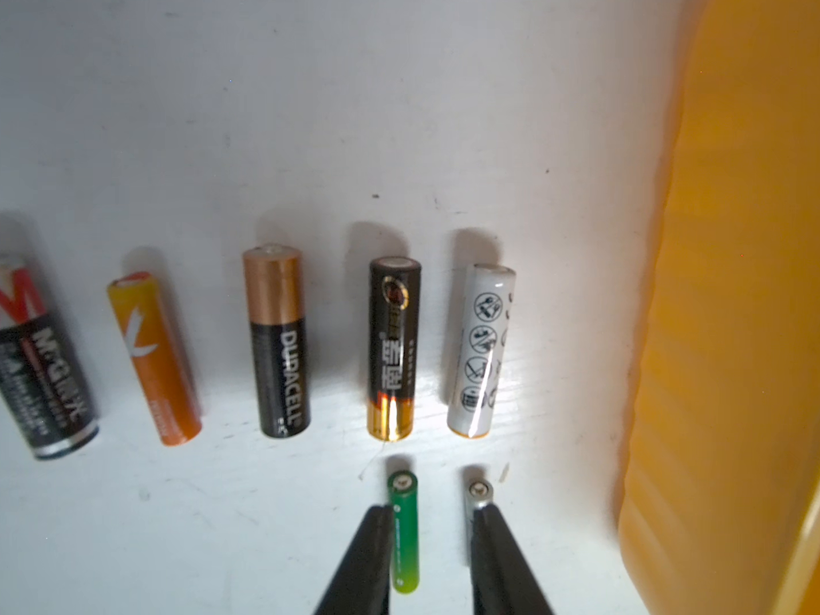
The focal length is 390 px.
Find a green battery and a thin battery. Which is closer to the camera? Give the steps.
Green battery: at (401, 482), depth ≈ 12.6 cm
Thin battery: at (393, 272), depth ≈ 9.7 cm
Depths: 9.7 < 12.6
Closer to the camera: thin battery
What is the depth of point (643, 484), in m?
0.129
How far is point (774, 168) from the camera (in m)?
0.078
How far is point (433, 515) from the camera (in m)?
0.140
